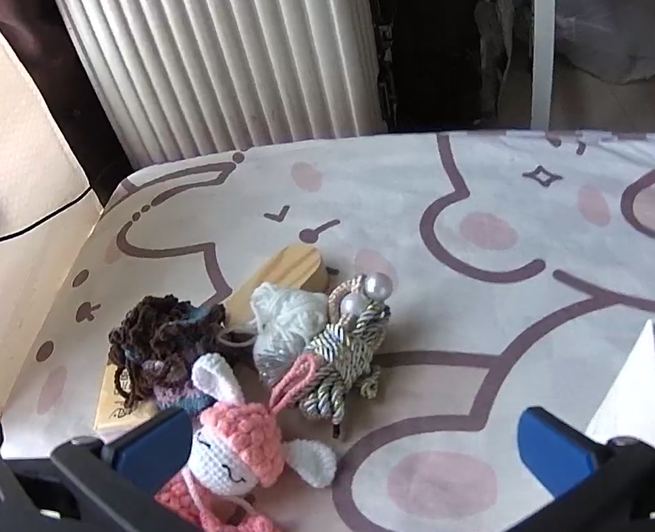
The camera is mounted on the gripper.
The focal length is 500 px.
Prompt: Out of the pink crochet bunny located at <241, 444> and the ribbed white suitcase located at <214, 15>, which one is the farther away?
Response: the ribbed white suitcase

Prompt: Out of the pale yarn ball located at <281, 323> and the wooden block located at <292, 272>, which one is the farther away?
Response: the wooden block

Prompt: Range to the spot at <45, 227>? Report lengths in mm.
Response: 481 mm

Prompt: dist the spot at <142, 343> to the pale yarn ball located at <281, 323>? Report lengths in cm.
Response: 9.1 cm

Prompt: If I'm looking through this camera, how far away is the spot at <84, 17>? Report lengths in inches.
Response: 19.2 in

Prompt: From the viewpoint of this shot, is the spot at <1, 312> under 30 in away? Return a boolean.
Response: true

